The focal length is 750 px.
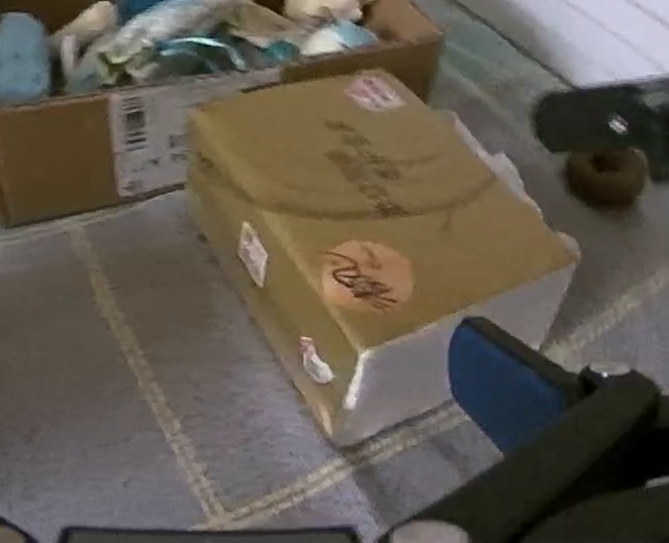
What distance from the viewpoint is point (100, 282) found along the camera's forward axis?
0.300 m

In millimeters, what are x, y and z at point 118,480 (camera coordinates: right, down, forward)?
(-71, 74, 245)

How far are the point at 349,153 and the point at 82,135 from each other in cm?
10.8

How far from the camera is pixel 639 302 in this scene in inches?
12.98

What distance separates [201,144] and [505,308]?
0.132 metres

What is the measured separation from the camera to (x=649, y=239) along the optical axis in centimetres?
35.8

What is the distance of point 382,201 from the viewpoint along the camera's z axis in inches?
10.44

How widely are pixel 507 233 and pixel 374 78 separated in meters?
0.101

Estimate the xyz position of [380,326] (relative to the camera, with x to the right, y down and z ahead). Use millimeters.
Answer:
(14, 17, 230)

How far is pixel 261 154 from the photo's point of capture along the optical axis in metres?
0.273

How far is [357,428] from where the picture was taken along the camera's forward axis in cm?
25.6

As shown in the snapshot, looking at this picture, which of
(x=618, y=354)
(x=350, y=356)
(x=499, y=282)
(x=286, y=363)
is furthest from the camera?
(x=618, y=354)

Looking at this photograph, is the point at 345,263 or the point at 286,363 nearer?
the point at 345,263

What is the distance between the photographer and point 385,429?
0.273m

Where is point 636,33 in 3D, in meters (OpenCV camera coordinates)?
(0.185, -0.133, 0.410)

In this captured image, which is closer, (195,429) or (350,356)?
(350,356)

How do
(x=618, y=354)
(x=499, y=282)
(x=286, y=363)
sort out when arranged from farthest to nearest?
(x=618, y=354)
(x=286, y=363)
(x=499, y=282)

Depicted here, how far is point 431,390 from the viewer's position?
265 mm

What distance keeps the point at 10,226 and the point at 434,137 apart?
18.6 cm

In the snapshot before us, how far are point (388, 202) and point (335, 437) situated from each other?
0.276 feet

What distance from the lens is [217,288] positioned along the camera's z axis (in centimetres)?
30.6

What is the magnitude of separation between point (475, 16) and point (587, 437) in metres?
0.484

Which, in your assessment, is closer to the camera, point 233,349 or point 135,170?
point 233,349
